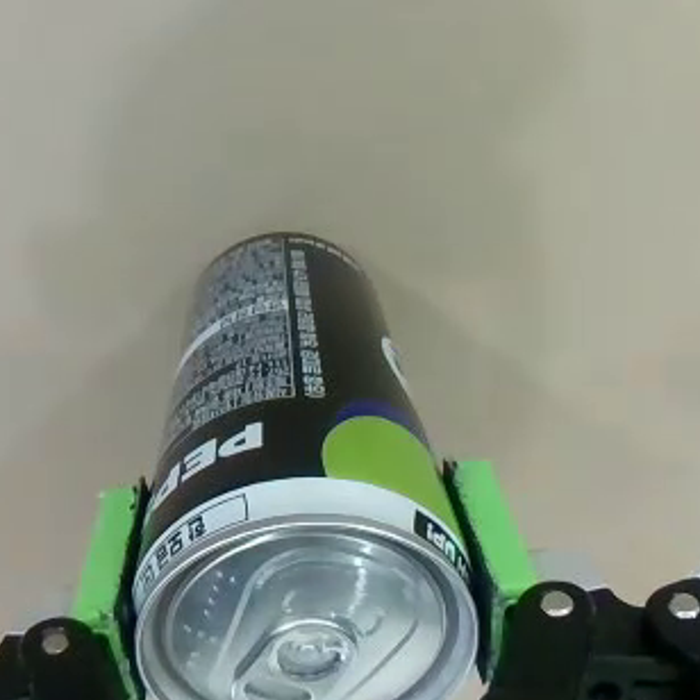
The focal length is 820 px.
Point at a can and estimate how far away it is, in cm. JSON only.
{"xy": [301, 585], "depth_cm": 11.6}
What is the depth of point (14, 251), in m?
0.238
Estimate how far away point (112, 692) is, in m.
0.098
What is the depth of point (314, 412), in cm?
13.9
